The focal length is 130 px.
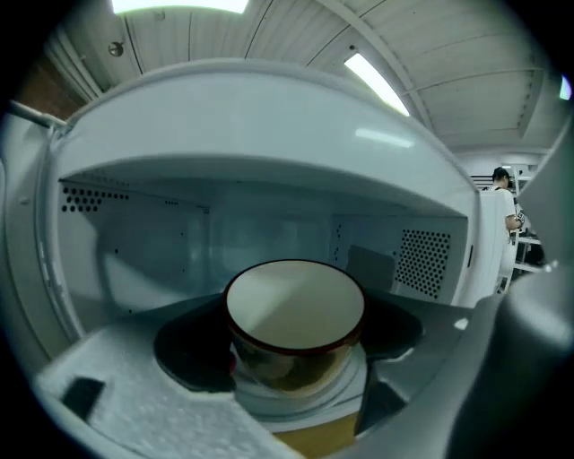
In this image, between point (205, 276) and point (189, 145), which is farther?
point (205, 276)

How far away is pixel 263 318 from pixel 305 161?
8.5cm

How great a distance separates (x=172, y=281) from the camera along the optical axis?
0.525ft

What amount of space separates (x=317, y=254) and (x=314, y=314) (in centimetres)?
24.1

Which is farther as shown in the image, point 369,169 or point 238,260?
point 238,260

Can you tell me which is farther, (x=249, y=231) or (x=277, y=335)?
(x=249, y=231)

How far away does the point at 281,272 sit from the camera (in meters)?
0.10

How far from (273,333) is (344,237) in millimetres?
237

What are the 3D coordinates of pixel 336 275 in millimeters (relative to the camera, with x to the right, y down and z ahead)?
(38, 37, 101)

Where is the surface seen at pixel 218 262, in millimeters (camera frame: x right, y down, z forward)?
(-151, 72, 266)

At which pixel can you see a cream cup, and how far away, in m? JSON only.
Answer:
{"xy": [294, 308], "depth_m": 0.080}

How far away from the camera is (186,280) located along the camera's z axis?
19.3 cm

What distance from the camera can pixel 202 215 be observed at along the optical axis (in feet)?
0.75

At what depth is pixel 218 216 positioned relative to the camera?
257 mm

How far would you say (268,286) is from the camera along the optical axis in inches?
3.72

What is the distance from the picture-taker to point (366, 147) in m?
0.04

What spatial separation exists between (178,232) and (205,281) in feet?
0.39

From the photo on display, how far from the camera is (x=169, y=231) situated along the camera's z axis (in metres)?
0.15
